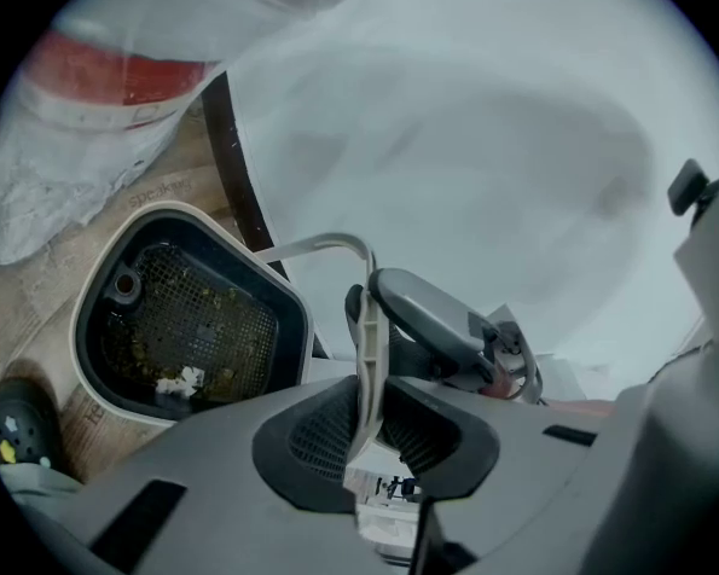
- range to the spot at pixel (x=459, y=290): 34.0 centimetres
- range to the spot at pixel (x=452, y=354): 10.2 centimetres
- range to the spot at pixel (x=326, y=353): 56.9 centimetres
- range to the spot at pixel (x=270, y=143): 26.5 centimetres
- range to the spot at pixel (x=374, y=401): 9.5 centimetres
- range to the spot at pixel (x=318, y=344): 55.4 centimetres
